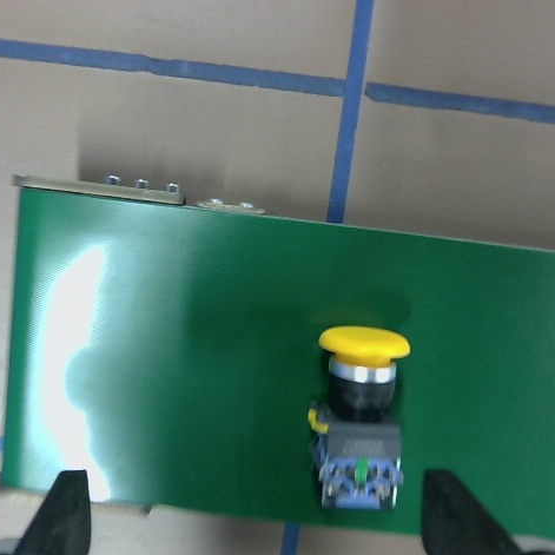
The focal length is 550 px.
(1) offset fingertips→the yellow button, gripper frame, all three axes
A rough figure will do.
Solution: Right by 6 cm, then up by 2 cm, then forward by 10 cm.
